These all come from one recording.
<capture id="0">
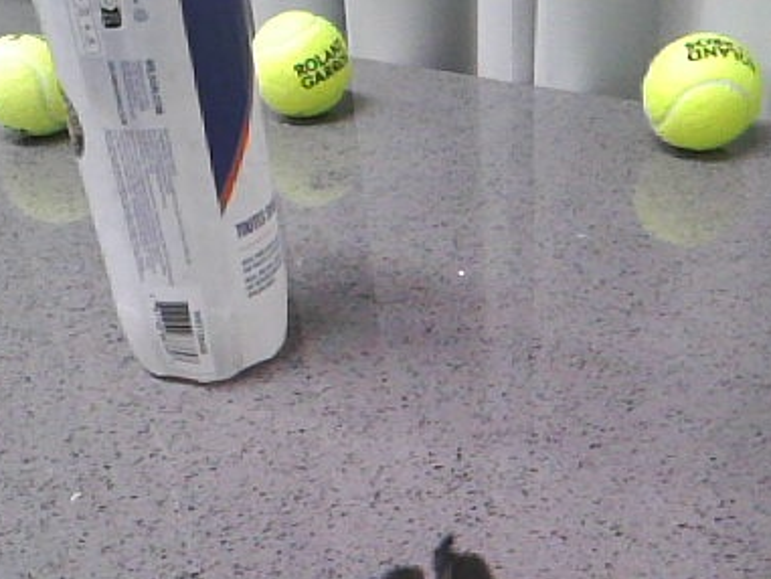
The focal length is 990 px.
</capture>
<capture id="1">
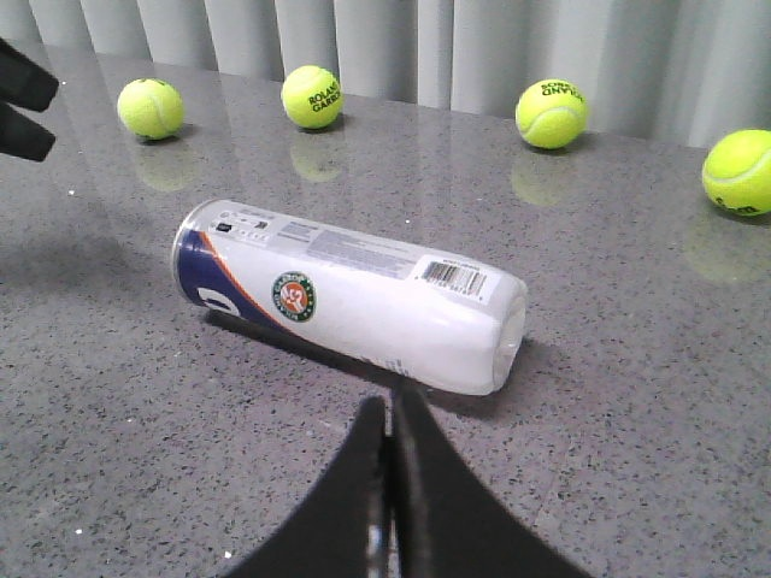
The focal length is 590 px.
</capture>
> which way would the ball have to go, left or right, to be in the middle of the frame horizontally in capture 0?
left
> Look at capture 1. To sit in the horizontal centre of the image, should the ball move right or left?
left
